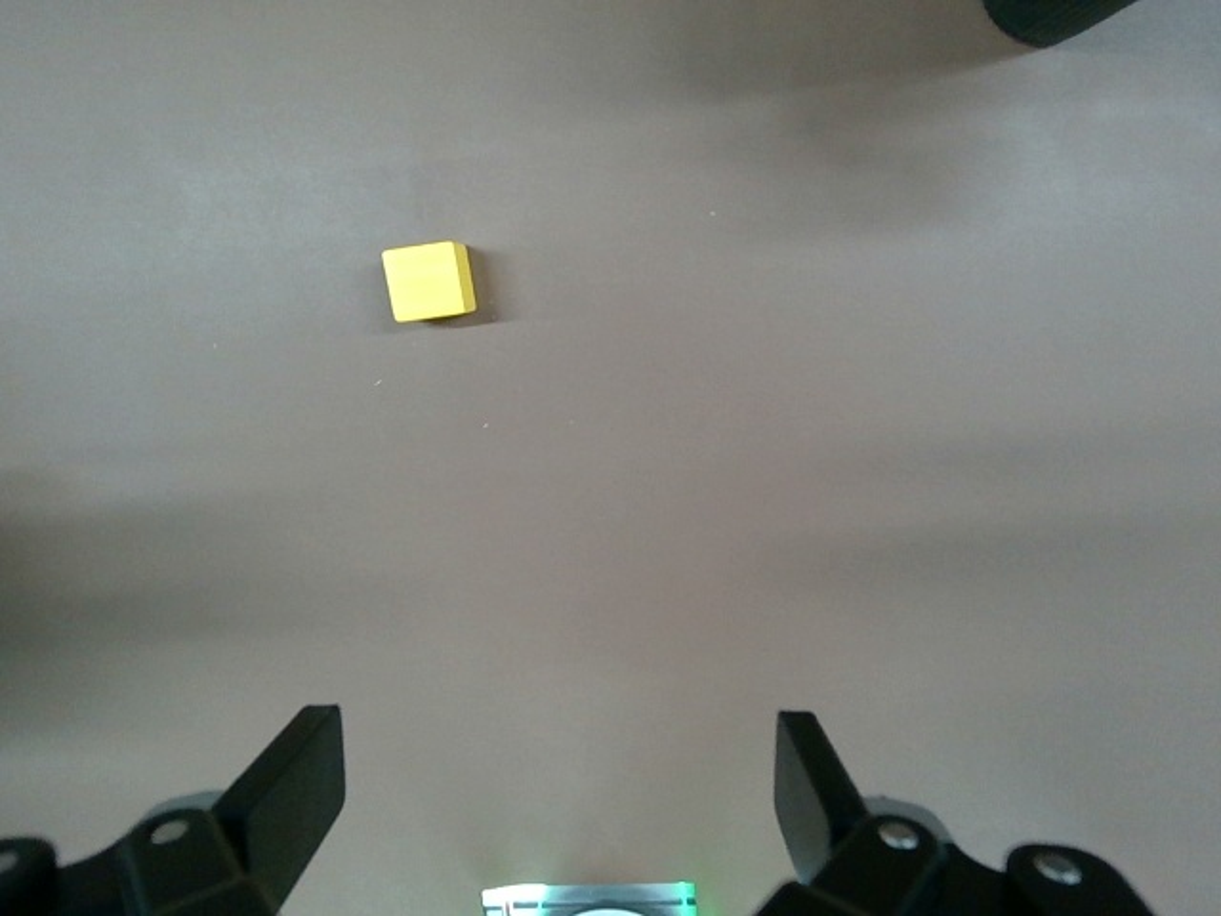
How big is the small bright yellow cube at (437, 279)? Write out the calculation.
Actual span ≈ 5.5 cm
Opposite edges: (390, 287), (470, 275)
Span in pixels = sqrt((470 - 390)^2 + (287 - 275)^2) = 81 px
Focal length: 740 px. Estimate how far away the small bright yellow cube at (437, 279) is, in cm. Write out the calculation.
Depth = focal length * actual span / span in pixels = 740 * 5.5 / 81 = 50.2 cm
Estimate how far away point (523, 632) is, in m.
0.622
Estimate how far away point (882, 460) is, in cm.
57.7
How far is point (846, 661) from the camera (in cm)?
61.7
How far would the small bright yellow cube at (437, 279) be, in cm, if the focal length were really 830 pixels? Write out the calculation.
Depth = focal length * actual span / span in pixels = 830 * 5.5 / 81 = 56.4 cm
